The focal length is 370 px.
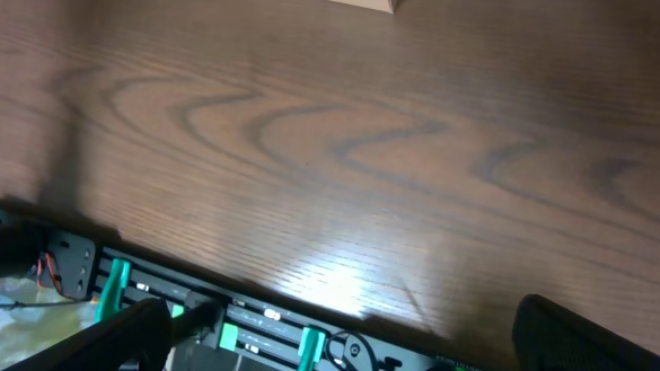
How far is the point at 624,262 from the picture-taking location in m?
0.296

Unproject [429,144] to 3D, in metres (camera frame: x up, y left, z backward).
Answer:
(0.038, -0.094, -0.344)

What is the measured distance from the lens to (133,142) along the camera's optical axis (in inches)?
17.27

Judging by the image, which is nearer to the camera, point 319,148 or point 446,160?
point 446,160

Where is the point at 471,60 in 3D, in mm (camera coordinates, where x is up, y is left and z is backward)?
(117, -131, -338)

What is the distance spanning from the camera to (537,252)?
31.5cm

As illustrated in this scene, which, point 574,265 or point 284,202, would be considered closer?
point 574,265

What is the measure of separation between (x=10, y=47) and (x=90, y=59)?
0.455ft

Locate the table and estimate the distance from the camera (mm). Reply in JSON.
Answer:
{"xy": [318, 123], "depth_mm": 376}

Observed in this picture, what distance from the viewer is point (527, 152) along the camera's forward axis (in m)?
0.321

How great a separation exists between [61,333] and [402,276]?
1.264 feet

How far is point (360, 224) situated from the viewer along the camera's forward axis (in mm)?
359

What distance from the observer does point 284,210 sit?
382 millimetres

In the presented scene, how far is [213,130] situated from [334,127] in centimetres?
13.9

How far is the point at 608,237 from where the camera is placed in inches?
11.81

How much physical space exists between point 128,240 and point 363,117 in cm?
31.0

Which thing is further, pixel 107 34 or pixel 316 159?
pixel 107 34

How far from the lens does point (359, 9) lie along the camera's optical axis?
0.370 metres
